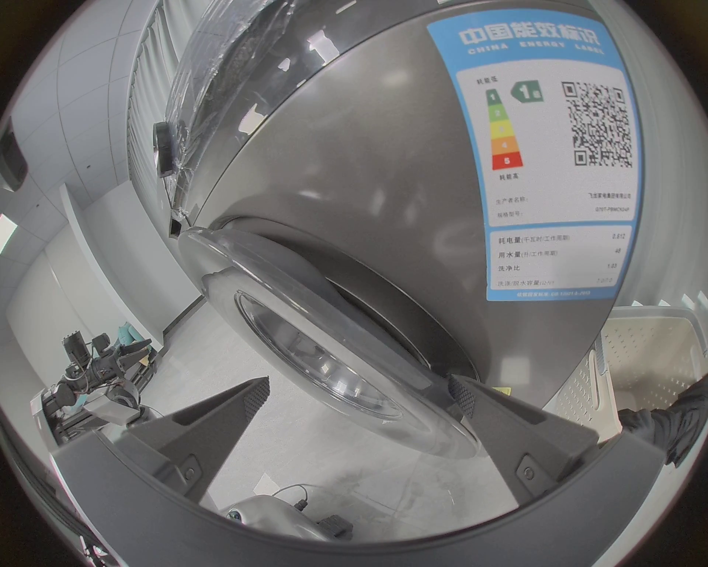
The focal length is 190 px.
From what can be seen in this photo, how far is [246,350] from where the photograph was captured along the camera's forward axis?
120.9cm

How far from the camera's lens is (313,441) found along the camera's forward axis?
56.8 centimetres

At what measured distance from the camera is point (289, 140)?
7.0 cm

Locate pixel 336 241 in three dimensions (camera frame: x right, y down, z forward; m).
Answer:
(-0.010, -0.022, 0.099)

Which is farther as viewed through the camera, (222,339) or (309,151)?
(222,339)

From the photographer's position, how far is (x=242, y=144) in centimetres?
8.1

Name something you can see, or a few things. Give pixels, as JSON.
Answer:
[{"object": "white laundry basket", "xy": [649, 354]}, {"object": "dark garment", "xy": [675, 424]}]

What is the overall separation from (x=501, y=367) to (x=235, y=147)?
20.9 centimetres

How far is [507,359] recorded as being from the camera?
92 mm

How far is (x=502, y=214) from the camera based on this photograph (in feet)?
0.173

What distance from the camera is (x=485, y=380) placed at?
0.115 m

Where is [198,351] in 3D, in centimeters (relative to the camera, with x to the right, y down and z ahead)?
(-152.7, 66.3, 150.4)

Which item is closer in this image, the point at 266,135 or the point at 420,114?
the point at 420,114

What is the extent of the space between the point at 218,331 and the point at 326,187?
214.8cm

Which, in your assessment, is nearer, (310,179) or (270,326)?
(310,179)

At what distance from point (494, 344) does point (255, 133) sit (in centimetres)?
16.8

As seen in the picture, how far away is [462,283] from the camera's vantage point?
0.079 meters

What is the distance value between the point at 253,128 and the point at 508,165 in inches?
4.26
